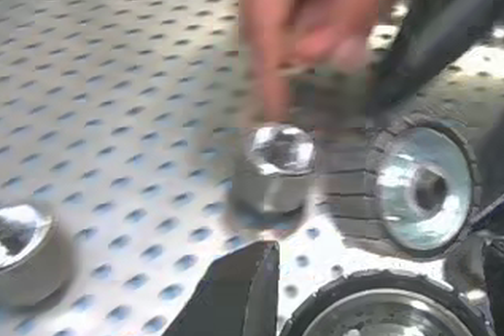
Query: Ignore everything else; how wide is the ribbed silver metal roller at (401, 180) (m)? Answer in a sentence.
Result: The ribbed silver metal roller at (401, 180) is roughly 0.036m across.
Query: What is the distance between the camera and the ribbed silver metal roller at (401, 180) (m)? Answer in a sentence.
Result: Measured from the camera, the ribbed silver metal roller at (401, 180) is 0.144m away.
